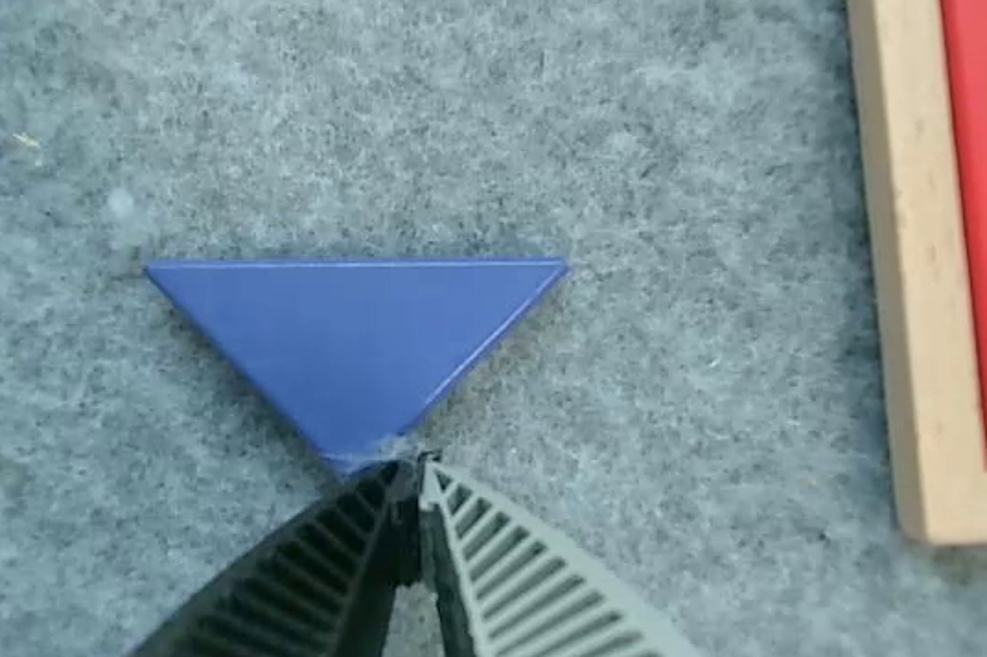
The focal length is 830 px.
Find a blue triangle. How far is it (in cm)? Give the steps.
Location: (358, 339)
Opposite edges: (356, 260), (358, 464)
Apparent span = sqrt((358 - 356)^2 + (464 - 260)^2) = 204 px
Actual span: about 3.0 cm
Depth = focal length * actual span / apparent span = 830 * 3.0 / 204 = 12.2 cm
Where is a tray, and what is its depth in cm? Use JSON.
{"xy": [908, 229], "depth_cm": 11.6}
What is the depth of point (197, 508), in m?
0.13
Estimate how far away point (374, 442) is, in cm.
12.1
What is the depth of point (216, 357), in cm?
12.9
